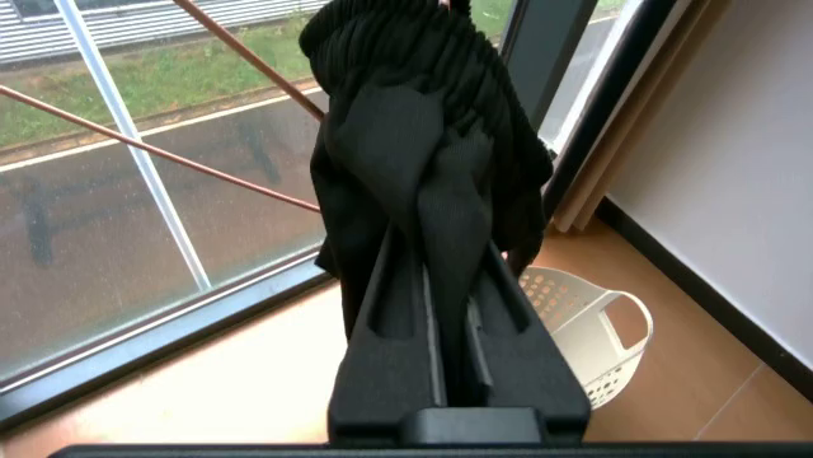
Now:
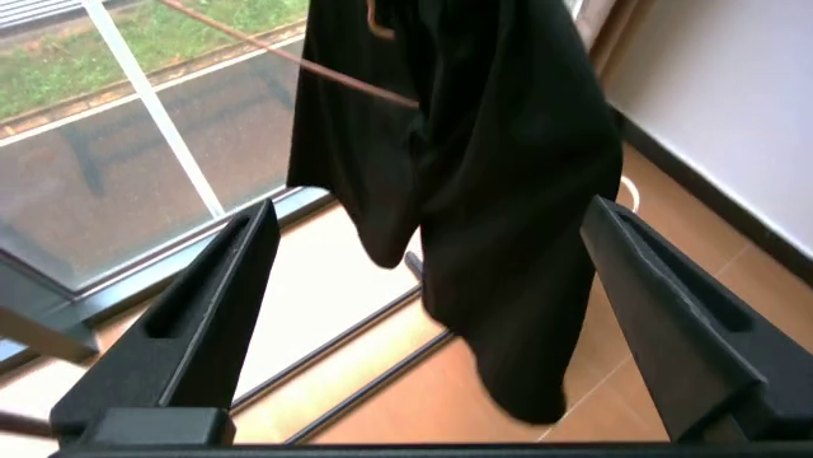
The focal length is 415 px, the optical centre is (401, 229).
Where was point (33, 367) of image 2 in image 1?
out of view
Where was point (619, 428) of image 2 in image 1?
out of view
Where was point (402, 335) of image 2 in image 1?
hidden
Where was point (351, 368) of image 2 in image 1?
out of view
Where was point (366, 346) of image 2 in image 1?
out of view
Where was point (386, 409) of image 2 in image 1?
out of view
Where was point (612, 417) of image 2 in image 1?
out of view
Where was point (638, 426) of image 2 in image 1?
out of view
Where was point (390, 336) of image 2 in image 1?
hidden
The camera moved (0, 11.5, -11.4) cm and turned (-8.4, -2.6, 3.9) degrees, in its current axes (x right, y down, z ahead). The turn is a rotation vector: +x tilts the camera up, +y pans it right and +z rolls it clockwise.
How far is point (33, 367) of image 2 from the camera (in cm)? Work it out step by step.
Same point in image 1: out of view, so can't triangulate
Estimated depth ≈ 105.8 cm
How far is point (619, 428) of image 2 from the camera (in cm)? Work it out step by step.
Same point in image 1: out of view, so can't triangulate
Estimated depth ≈ 123.6 cm
